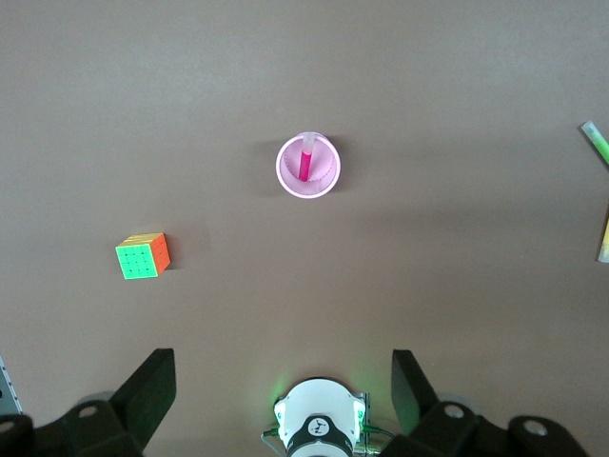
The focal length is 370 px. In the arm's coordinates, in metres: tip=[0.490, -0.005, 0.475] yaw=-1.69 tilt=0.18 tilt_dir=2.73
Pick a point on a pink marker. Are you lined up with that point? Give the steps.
Pink marker: pixel (309, 137)
Spot straight below the gripper: (315, 195)
Error right in the image ≈ -0.005 m
Error up in the image ≈ 0.097 m
Image right, in the arm's axes = (cos(yaw), sin(yaw)) = (cos(-1.69), sin(-1.69)) = (-0.119, -0.993)
Image up, in the arm's axes = (-sin(yaw), cos(yaw)) = (0.993, -0.119)
Move = error right * image right + error up * image up = -0.005 * (-0.119, -0.993) + 0.097 * (0.993, -0.119) = (0.097, -0.007) m
Goal = tip + move = (0.490, -0.005) + (0.097, -0.007) = (0.587, -0.012) m
Distance to move = sqrt(0.097^2 + (-0.007)^2) = 0.097 m
Lined up (within 0.02 m)? 0.097 >= 0.02, so no
